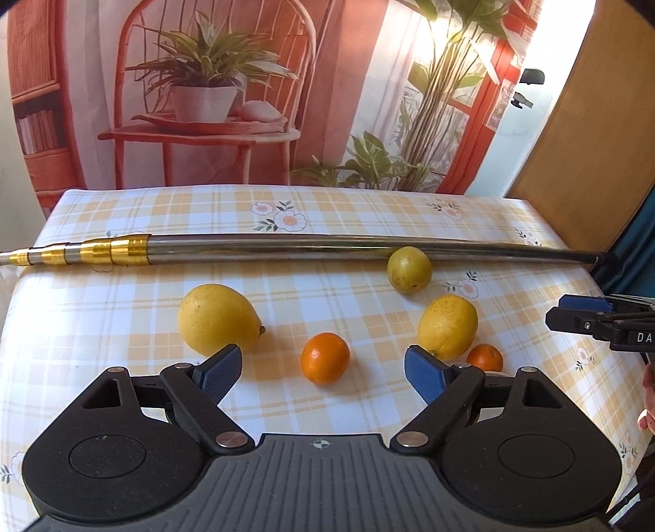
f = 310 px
The Euclidean distance from the round yellow-green fruit @ (409, 269) to the checked tablecloth @ (123, 319) measures 27 cm.
Of the big lemon @ (219, 319) and the metal pole @ (287, 246), the camera is farther from the metal pole.
When the small mandarin @ (326, 357) and the round yellow-green fruit @ (409, 269) are compared by camera distance, the farther is the round yellow-green fruit.
